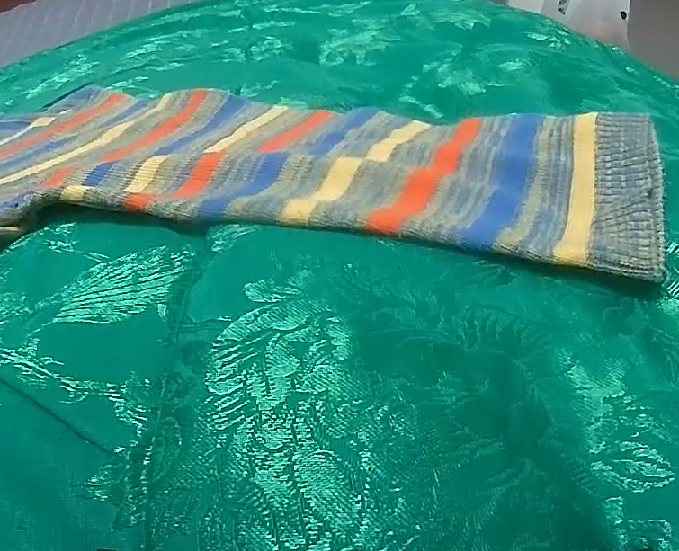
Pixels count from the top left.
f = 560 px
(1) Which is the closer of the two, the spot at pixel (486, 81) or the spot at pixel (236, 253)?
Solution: the spot at pixel (236, 253)
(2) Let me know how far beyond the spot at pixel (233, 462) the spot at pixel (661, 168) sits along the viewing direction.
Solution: 3.2 inches
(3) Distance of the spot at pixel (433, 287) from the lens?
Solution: 5.9 inches
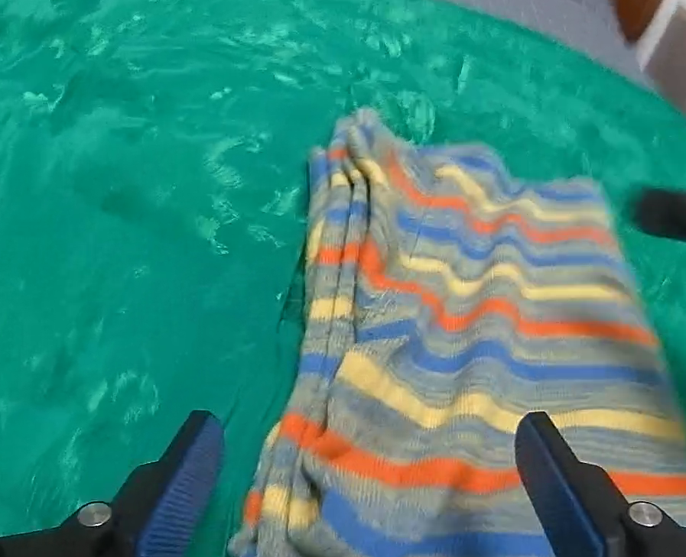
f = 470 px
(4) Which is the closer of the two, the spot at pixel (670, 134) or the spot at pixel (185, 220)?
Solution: the spot at pixel (185, 220)
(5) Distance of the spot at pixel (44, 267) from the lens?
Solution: 6.7 inches
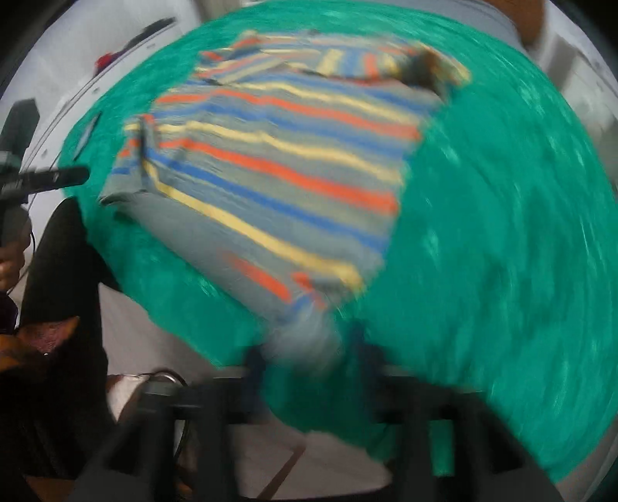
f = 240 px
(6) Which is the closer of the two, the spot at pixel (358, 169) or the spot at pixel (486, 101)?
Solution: the spot at pixel (358, 169)
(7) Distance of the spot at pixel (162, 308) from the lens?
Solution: 6.8 inches
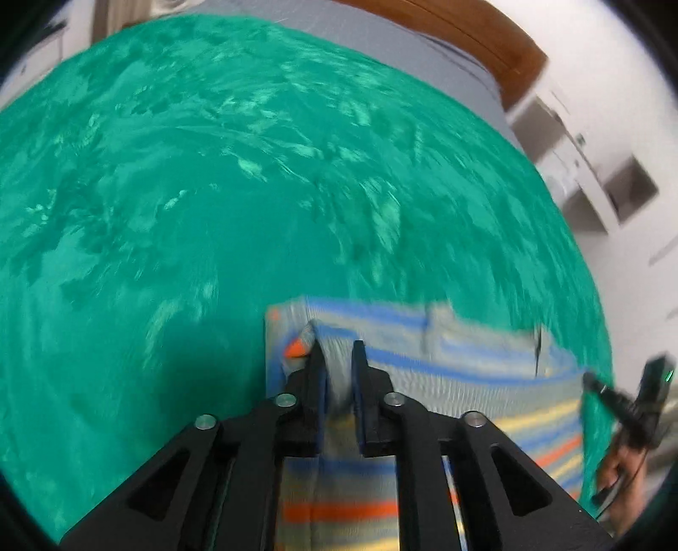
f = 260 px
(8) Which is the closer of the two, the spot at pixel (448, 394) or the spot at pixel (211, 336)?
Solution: the spot at pixel (211, 336)
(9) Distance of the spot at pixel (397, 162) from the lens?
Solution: 9.7 inches
